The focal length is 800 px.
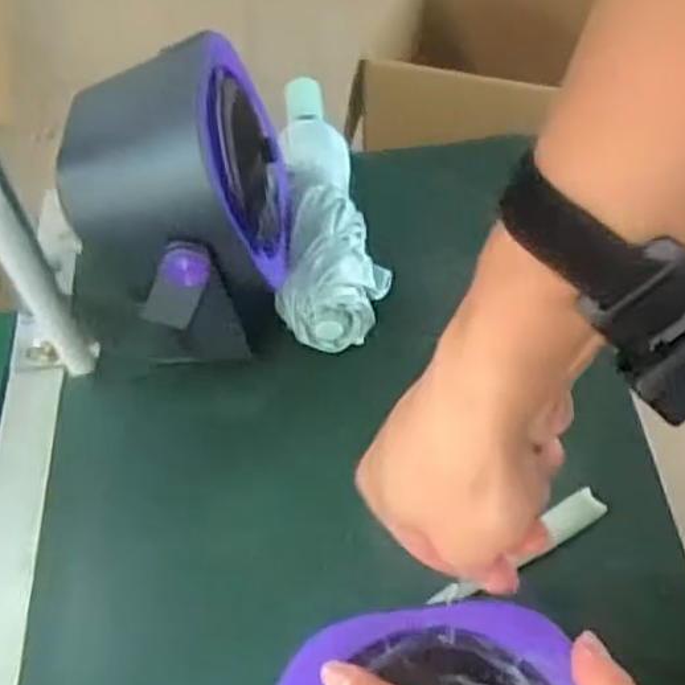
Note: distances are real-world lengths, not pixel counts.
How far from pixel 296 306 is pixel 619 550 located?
0.255 meters

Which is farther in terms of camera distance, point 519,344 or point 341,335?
point 341,335

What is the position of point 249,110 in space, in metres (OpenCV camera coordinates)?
(-0.062, -0.154, 0.528)

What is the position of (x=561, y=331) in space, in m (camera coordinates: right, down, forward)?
(0.071, -0.004, 0.261)

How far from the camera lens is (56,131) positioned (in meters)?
1.913

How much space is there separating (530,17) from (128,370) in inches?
51.79

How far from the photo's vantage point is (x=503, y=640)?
366mm

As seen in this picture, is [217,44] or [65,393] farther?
[65,393]

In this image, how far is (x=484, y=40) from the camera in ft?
5.294

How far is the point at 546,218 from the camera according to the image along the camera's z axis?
0.883ft

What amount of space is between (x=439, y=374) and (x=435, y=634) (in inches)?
5.78

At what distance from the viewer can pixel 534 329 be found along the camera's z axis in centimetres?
25.9

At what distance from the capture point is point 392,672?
0.352m

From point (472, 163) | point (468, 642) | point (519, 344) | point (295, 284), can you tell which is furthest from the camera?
point (472, 163)

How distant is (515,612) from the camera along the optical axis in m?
0.370

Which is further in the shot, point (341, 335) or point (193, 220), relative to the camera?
point (341, 335)

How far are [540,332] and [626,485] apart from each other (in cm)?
28.2

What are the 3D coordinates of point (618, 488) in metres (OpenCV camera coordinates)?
(0.172, 0.091, 0.501)

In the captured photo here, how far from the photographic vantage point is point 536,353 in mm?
264

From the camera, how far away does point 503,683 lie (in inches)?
13.83

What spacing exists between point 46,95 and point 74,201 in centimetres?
159.5

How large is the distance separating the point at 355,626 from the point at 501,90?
1.036 metres

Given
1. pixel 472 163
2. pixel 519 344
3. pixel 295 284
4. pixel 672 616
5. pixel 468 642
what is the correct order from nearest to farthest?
pixel 519 344 → pixel 468 642 → pixel 672 616 → pixel 295 284 → pixel 472 163
